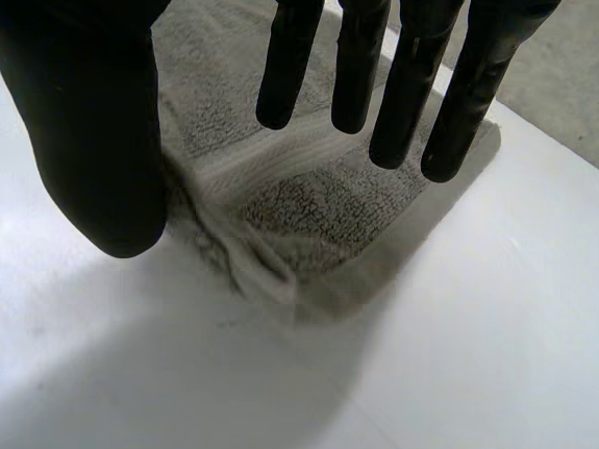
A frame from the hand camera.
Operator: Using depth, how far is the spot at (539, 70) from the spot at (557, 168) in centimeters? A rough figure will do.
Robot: ~13 centimeters
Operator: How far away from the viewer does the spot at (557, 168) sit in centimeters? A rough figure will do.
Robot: ~50 centimeters
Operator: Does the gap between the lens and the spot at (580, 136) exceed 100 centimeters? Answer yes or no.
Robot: No
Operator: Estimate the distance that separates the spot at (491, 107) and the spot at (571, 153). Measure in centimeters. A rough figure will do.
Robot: ~12 centimeters
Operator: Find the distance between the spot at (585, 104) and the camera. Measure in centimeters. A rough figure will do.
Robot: ~51 centimeters
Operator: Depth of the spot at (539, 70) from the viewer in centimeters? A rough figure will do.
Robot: ~53 centimeters
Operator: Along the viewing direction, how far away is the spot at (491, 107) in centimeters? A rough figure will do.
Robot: ~54 centimeters
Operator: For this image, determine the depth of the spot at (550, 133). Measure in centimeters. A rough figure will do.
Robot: ~55 centimeters
